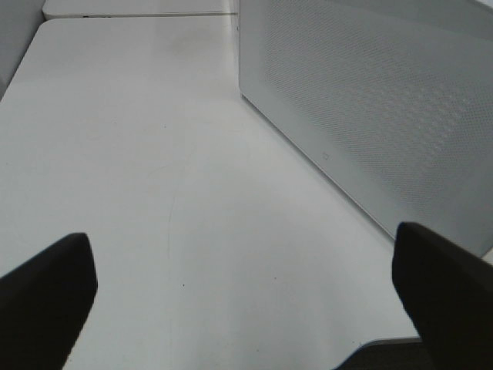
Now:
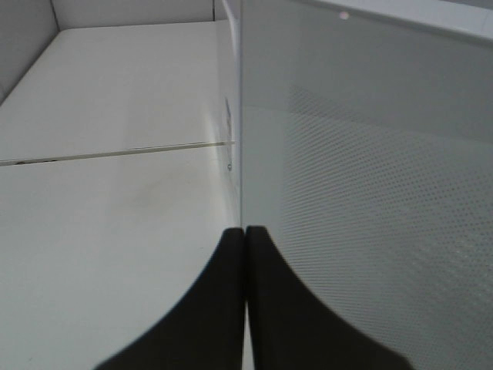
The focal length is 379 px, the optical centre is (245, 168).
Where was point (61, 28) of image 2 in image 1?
out of view
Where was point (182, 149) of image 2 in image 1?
[205, 15]
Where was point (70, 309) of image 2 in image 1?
[132, 105]
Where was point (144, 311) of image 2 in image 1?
[177, 110]
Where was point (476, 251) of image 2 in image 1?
[337, 48]
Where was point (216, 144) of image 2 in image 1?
[230, 14]
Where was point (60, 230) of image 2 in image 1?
[120, 63]
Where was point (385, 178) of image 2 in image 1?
[306, 14]
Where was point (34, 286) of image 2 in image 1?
[108, 92]
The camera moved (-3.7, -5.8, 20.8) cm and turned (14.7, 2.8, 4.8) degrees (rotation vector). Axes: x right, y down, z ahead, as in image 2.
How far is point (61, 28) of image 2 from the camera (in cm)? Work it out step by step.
In image 1: out of view, so can't triangulate
Depth by eye: about 101.7 cm
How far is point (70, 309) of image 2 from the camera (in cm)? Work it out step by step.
In image 1: (132, 105)
Lens distortion: small
Without the rotation = (132, 105) rotated by (-14.7, -2.8, -4.8) degrees = (111, 213)
Shift in y = 213 - 309 = -96 px
Pixels from centre = 213 - 168 = 45 px
Depth = (focal length * move down - pixels from centre * move ahead) / shift = (379 * (-5.8) - 45 * 20.8) / (-96) = (-2198.2 - 936) / (-96) = -3134.2 / (-96) = 32.6 cm
